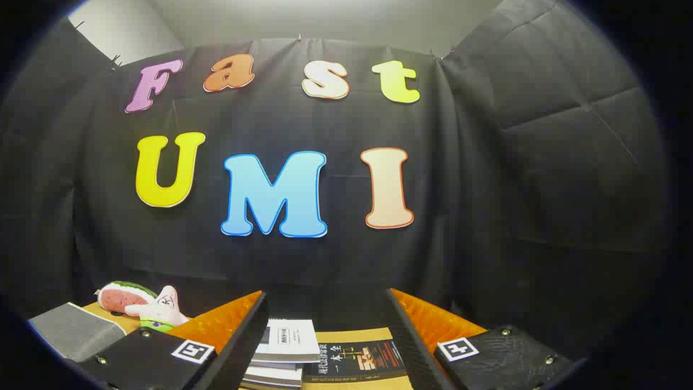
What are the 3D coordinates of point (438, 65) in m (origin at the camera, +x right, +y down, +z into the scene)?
(0.435, -0.681, 0.865)

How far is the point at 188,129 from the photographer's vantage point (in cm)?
70.6

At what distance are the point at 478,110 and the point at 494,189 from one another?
33.8 cm

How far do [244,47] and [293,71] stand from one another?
12.45 inches

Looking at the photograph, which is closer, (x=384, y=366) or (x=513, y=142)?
(x=384, y=366)

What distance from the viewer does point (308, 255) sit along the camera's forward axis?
0.718 metres

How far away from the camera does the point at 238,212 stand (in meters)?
0.701

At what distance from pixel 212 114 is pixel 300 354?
902 mm

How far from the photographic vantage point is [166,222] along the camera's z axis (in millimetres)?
652

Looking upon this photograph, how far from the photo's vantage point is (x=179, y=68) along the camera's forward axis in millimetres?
718

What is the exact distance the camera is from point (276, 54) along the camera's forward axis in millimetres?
793

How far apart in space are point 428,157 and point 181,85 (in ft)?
3.517

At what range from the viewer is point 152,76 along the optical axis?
68.8 cm

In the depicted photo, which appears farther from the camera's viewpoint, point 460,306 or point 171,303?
point 460,306

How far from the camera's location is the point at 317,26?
85.4cm

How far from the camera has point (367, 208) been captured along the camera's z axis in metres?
0.764

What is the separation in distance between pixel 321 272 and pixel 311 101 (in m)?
0.680

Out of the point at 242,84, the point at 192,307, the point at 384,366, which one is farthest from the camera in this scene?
the point at 242,84

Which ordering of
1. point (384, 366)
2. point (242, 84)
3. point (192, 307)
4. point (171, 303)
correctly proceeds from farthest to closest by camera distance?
point (242, 84)
point (192, 307)
point (171, 303)
point (384, 366)

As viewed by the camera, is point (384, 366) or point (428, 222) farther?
point (428, 222)

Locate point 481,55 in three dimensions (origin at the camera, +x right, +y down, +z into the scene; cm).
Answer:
(54.7, -63.3, 64.9)

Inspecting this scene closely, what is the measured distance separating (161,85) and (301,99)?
68.8 cm

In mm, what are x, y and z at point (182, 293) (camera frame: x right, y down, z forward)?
(-585, 405, 624)
